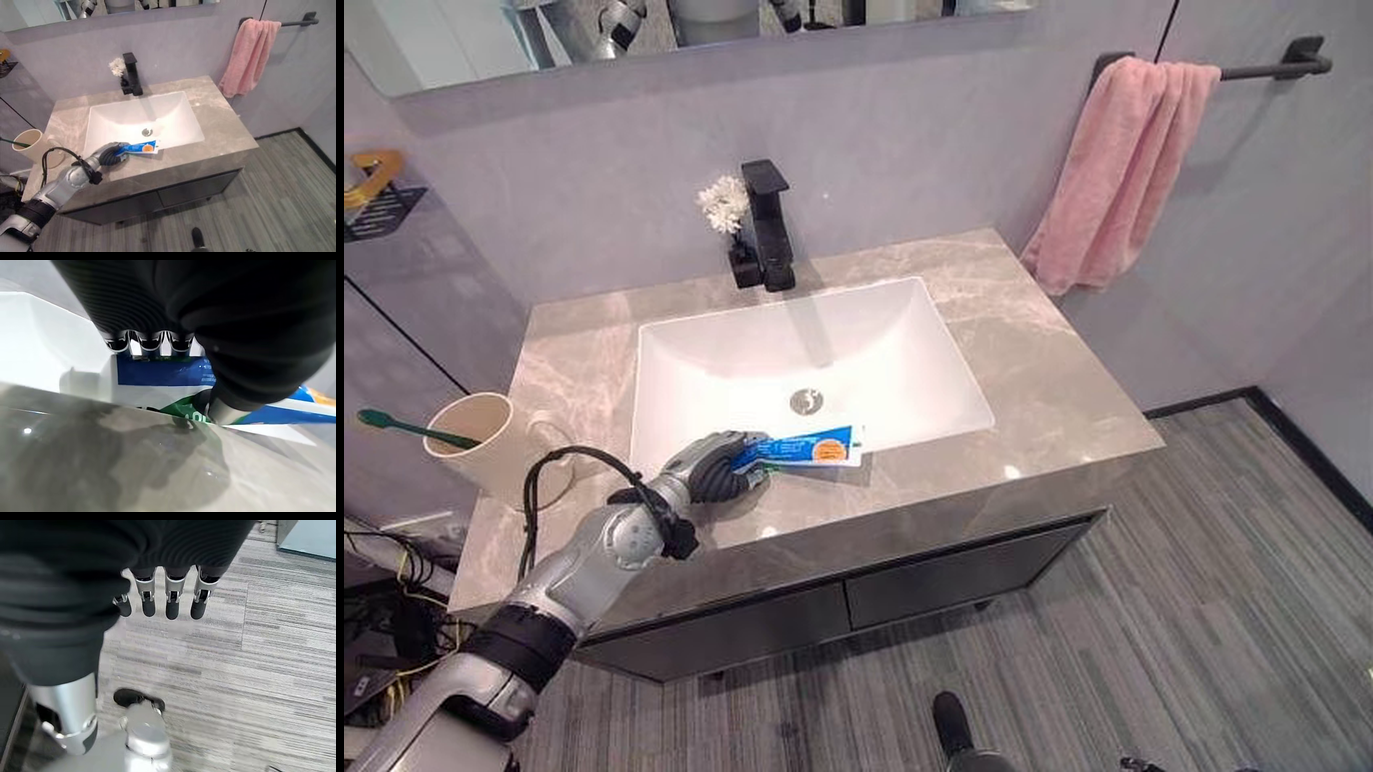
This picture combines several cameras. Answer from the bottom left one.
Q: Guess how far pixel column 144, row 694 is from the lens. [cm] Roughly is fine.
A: 58cm
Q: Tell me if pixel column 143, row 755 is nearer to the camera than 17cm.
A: No
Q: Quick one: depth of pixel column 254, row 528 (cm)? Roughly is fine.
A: 68cm
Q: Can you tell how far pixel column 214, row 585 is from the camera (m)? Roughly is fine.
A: 0.14m
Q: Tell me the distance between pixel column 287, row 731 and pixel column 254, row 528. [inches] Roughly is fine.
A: 31in
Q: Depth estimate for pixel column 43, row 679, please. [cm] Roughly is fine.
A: 6cm
